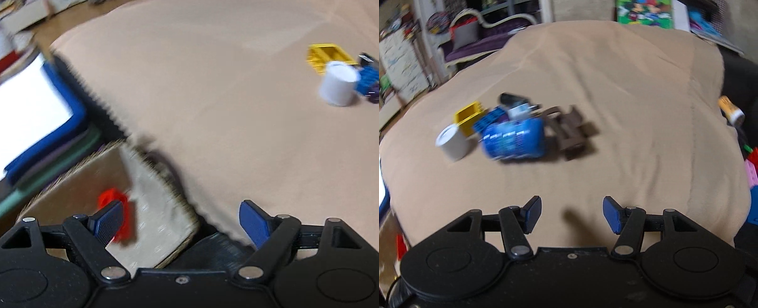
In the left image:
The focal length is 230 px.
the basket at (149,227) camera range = 35 centimetres
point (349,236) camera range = 8 centimetres
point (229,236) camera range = 25 centimetres
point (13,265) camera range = 5 centimetres
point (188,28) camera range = 45 centimetres
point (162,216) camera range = 34 centimetres
